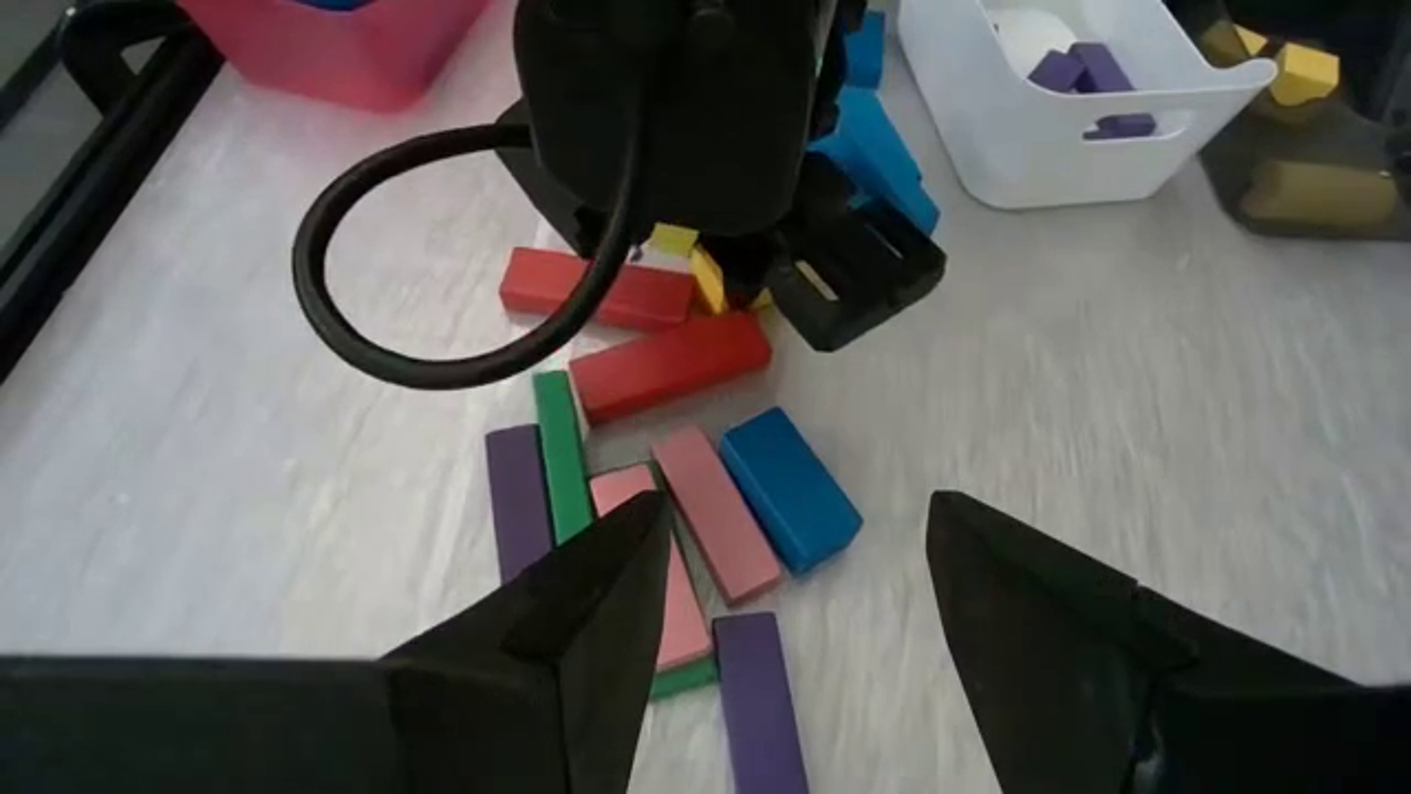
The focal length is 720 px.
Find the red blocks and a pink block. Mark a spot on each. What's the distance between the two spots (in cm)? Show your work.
Red blocks: pixel (669, 367), depth ≈ 32.2 cm
Pink block: pixel (715, 512), depth ≈ 29.0 cm
Gap in the image plane ≈ 6.4 cm
Depth gap = 32.2 - 29.0 = 3.2 cm
Distance = sqrt(gap in the image plane^2 + depth gap^2) = sqrt(6.4^2 + 3.2^2) = 7.2 cm
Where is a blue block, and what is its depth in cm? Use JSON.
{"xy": [788, 486], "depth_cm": 28.7}
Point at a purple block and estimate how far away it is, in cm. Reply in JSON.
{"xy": [759, 695], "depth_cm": 25.9}
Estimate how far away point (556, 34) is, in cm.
13.1
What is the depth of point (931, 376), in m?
0.347
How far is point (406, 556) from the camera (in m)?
0.290
